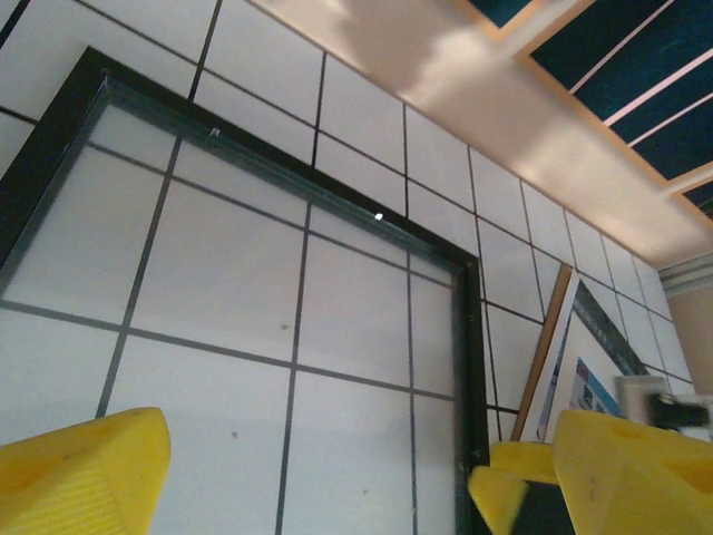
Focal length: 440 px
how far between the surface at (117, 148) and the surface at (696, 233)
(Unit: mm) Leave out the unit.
793
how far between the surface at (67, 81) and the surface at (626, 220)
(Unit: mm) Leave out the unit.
696
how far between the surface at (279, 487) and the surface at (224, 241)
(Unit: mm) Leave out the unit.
149
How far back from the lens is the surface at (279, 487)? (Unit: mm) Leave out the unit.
243
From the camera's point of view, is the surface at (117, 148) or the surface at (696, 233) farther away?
surface at (696, 233)
